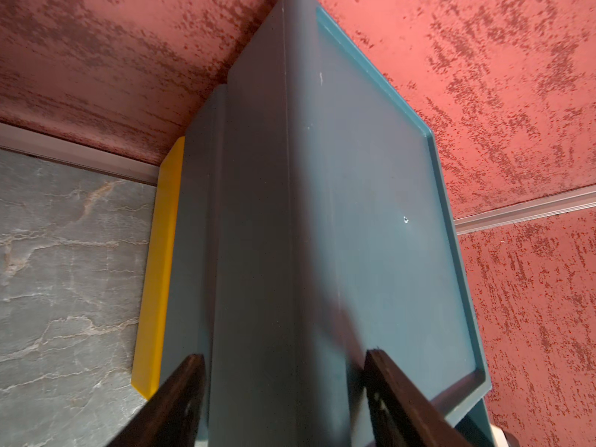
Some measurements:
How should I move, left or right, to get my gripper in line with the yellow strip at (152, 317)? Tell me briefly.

It's left for the yellow strip.

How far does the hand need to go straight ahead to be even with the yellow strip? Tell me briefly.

The yellow strip: 8.5 cm.

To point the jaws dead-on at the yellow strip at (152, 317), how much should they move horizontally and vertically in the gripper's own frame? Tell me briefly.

You'd move 10.7 cm left and 6.7 cm down.

